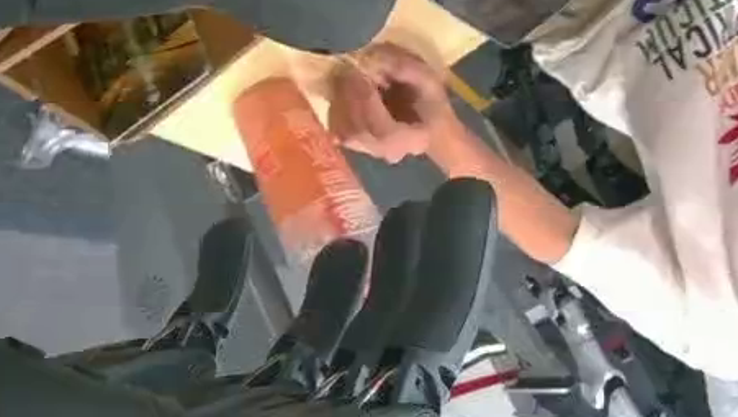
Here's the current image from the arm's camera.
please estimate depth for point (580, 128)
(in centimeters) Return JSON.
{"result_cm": 239.5}
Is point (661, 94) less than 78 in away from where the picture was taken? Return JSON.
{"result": true}
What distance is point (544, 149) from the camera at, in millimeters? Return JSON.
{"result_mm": 2323}
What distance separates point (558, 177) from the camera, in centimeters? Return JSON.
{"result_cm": 224.3}
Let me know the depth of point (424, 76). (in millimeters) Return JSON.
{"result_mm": 598}
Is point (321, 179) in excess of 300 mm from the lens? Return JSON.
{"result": true}
